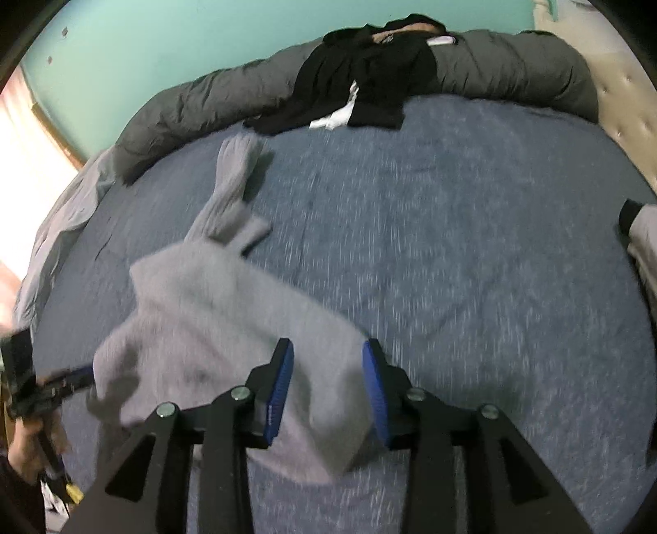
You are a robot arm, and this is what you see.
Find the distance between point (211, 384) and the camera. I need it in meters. About 0.185 m.
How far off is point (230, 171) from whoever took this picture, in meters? Roughly 0.399 m.
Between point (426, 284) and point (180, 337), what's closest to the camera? Point (180, 337) is the nearer one.
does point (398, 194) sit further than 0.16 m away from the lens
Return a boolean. True
